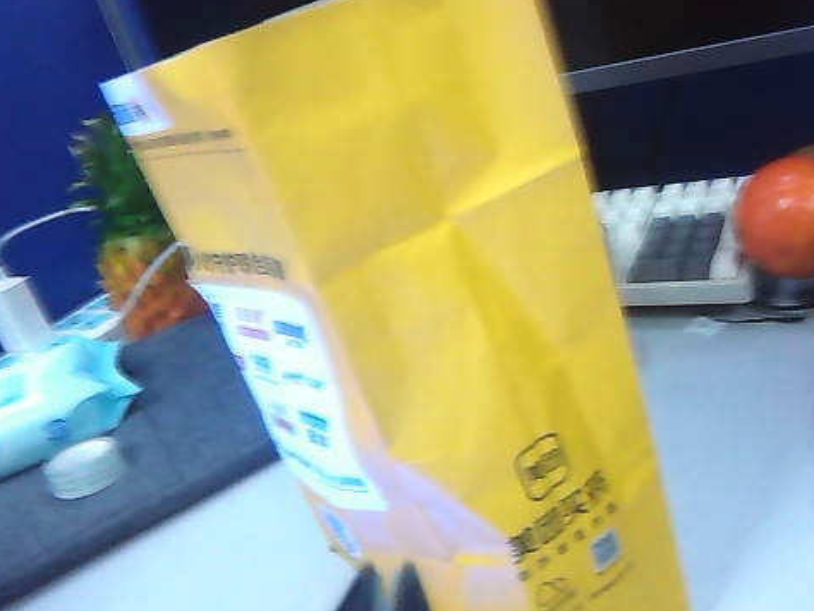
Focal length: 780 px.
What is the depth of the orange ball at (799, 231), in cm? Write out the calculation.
True span ~ 7.8 cm
Endpoints: (799, 155), (799, 277)
Span in pixels = 277 - 155 = 122 px
Distance = focal length * true span / span in pixels = 780 * 7.8 / 122 = 49.9 cm
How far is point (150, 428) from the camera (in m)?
0.580
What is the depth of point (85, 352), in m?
0.655
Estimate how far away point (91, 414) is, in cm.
58.9
